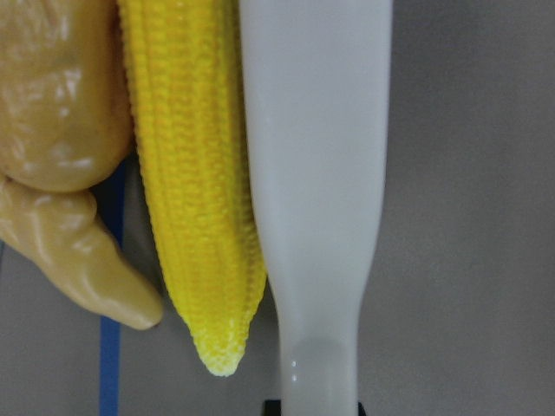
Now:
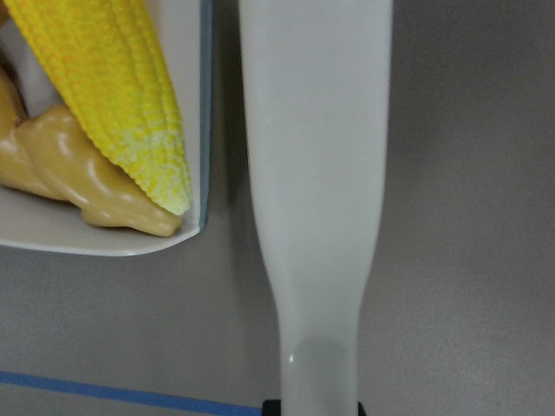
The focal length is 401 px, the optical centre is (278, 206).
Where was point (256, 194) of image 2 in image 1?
moved
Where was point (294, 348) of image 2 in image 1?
moved
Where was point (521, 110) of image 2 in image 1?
hidden
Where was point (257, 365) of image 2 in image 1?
out of view
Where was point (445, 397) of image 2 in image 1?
out of view
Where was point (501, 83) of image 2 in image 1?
hidden
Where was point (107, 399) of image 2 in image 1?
out of view
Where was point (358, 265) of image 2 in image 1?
moved
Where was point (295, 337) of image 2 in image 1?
moved
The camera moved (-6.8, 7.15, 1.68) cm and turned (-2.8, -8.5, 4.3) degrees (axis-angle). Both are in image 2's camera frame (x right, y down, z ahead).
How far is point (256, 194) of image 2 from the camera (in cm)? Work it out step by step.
Match in image 1: it moved, so can't triangulate
Estimated depth ≈ 12.0 cm
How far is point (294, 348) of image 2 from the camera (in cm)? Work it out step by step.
Match in image 1: it moved, so can't triangulate
Estimated depth ≈ 12.7 cm
